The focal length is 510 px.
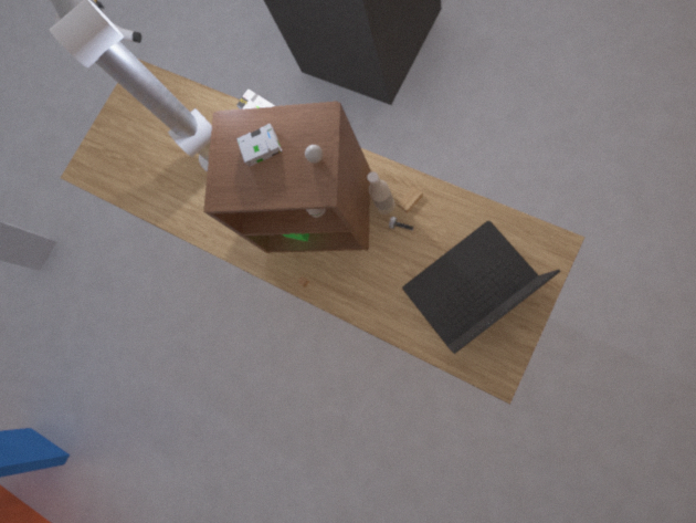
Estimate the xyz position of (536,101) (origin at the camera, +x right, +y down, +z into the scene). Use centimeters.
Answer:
(90.9, -77.2, 243.4)

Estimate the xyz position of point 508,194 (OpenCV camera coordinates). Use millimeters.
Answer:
(751, -315, 2360)

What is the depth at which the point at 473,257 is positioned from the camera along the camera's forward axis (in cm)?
150.9

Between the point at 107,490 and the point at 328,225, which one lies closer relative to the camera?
the point at 328,225

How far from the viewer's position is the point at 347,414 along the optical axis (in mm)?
2295

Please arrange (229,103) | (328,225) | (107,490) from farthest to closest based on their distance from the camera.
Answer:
(107,490), (229,103), (328,225)

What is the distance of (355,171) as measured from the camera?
56.19 inches

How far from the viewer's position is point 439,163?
2.473 meters

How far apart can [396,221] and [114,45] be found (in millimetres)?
864

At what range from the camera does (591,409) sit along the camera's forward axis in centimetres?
207.1

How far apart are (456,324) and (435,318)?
63 millimetres

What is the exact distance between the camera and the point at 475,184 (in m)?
2.407

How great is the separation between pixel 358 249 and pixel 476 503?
1254 mm

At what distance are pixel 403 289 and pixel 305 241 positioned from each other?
35.2 centimetres

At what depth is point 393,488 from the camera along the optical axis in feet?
7.146

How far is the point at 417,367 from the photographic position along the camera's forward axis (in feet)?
7.455

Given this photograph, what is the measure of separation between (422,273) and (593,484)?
1.245 metres

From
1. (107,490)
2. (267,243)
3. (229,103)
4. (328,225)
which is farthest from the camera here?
(107,490)

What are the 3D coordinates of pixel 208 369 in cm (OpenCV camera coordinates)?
(-66.7, 51.9, 249.4)

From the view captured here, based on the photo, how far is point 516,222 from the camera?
4.971 feet

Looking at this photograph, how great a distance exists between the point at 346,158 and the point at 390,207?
0.300 meters
